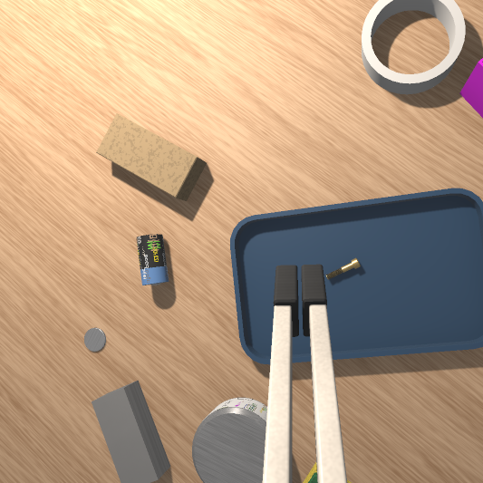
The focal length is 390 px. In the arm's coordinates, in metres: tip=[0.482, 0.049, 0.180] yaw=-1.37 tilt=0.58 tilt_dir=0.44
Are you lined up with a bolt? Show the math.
Bolt: pixel (343, 268)
Going straight down, the gripper lands at: (342, 266)
Offset right in the image ~ 0.002 m
Offset up in the image ~ -0.002 m
Image right, in the arm's axes = (cos(yaw), sin(yaw)) = (cos(-1.37), sin(-1.37)) = (0.199, -0.980)
Image up, in the arm's axes = (-sin(yaw), cos(yaw)) = (0.980, 0.199)
Move = offset right * image right + offset up * image up = 0.002 * (0.199, -0.980) + (-0.002) * (0.980, 0.199) = (-0.002, -0.002) m
Goal = tip + move = (0.482, 0.049) + (-0.002, -0.002) = (0.480, 0.047) m
Distance to move = sqrt((-0.002)**2 + (-0.002)**2) = 0.003 m
Lined up (within 0.02 m)? 0.003 < 0.02, so yes
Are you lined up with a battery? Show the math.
Battery: pixel (152, 259)
Going straight down, the gripper lands at: (342, 266)
Offset right in the image ~ -0.188 m
Offset up in the image ~ 0.012 m
Image right, in the arm's axes = (cos(yaw), sin(yaw)) = (cos(-1.37), sin(-1.37)) = (0.199, -0.980)
Image up, in the arm's axes = (-sin(yaw), cos(yaw)) = (0.980, 0.199)
Move = offset right * image right + offset up * image up = -0.188 * (0.199, -0.980) + 0.012 * (0.980, 0.199) = (-0.026, 0.187) m
Goal = tip + move = (0.482, 0.049) + (-0.026, 0.187) = (0.456, 0.236) m
Distance to move = sqrt((-0.026)**2 + 0.187**2) = 0.189 m
Lined up (within 0.02 m)? 0.189 >= 0.02, so no
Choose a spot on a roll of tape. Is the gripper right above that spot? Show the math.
Roll of tape: pixel (422, 80)
Going straight down, the gripper lands at: (342, 266)
Offset right in the image ~ 0.079 m
Offset up in the image ~ 0.169 m
Image right, in the arm's axes = (cos(yaw), sin(yaw)) = (cos(-1.37), sin(-1.37)) = (0.199, -0.980)
Image up, in the arm's axes = (-sin(yaw), cos(yaw)) = (0.980, 0.199)
Move = offset right * image right + offset up * image up = 0.079 * (0.199, -0.980) + 0.169 * (0.980, 0.199) = (0.181, -0.044) m
Goal = tip + move = (0.482, 0.049) + (0.181, -0.044) = (0.663, 0.005) m
Distance to move = sqrt(0.181**2 + (-0.044)**2) = 0.186 m
Lined up (within 0.02 m)? 0.186 >= 0.02, so no
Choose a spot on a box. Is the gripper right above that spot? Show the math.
Box: pixel (151, 158)
Going straight down, the gripper lands at: (342, 266)
Offset right in the image ~ -0.188 m
Offset up in the image ~ 0.115 m
Image right, in the arm's axes = (cos(yaw), sin(yaw)) = (cos(-1.37), sin(-1.37)) = (0.199, -0.980)
Image up, in the arm's axes = (-sin(yaw), cos(yaw)) = (0.980, 0.199)
Move = offset right * image right + offset up * image up = -0.188 * (0.199, -0.980) + 0.115 * (0.980, 0.199) = (0.075, 0.207) m
Goal = tip + move = (0.482, 0.049) + (0.075, 0.207) = (0.557, 0.256) m
Distance to move = sqrt(0.075**2 + 0.207**2) = 0.220 m
Lined up (within 0.02 m)? 0.220 >= 0.02, so no
